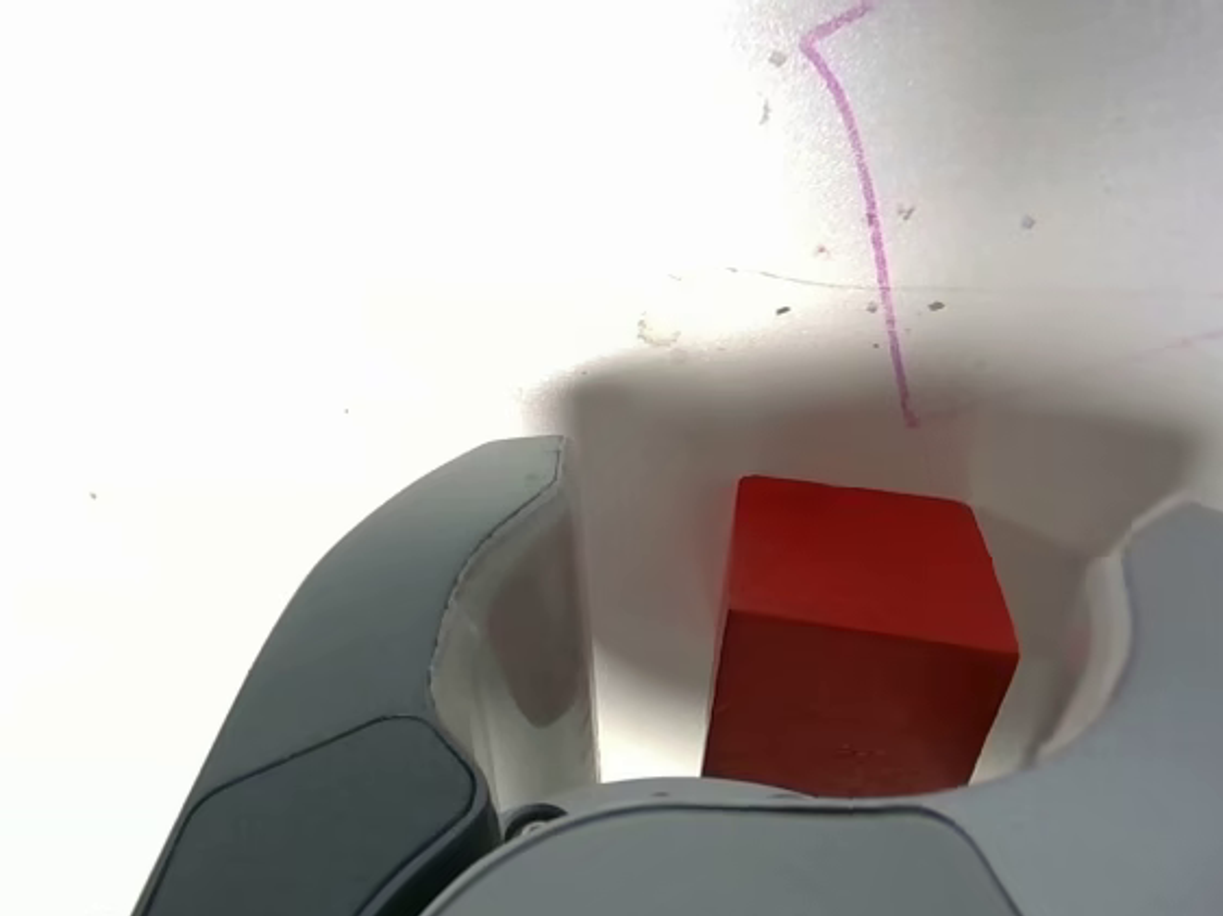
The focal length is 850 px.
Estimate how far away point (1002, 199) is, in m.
0.12
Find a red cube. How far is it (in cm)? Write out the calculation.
Position in the image: (867, 647)
Edge pixels: (725, 627), (1014, 663)
Apparent span = √((1014 − 725)² + (663 − 627)²) = 291 px
Physical span ≈ 3.7 cm
Depth = focal length × physical span ÷ apparent span = 850 × 3.7 ÷ 291 = 10.8 cm
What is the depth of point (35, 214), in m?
0.15
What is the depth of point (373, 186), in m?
0.14
